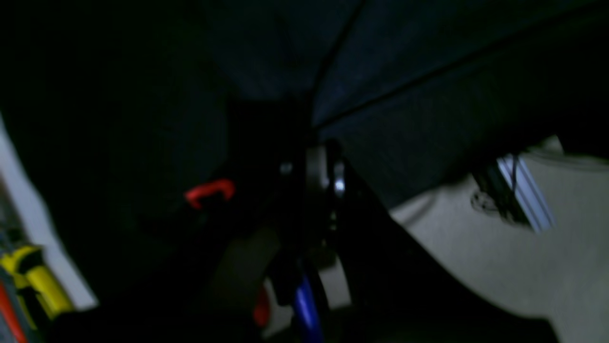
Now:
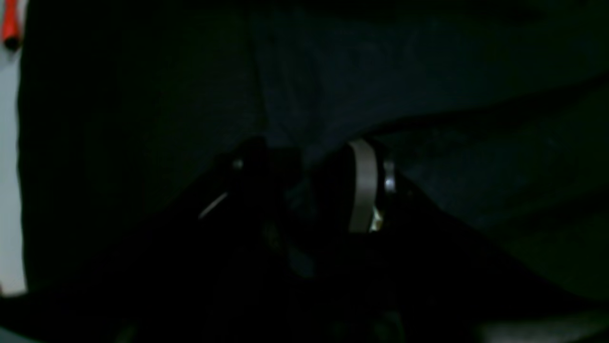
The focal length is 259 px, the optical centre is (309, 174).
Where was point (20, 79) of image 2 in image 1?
out of view
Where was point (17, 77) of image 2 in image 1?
out of view
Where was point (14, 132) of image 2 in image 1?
out of view
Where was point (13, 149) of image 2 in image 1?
out of view
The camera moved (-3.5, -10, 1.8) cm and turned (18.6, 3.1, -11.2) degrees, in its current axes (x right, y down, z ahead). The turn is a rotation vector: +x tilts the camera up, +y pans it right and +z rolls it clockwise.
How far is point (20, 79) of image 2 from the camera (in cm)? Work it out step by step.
Match in image 1: out of view, so can't triangulate
Depth: about 19.0 cm
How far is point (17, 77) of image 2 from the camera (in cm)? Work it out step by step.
Match in image 1: out of view, so can't triangulate
Depth: about 19.2 cm
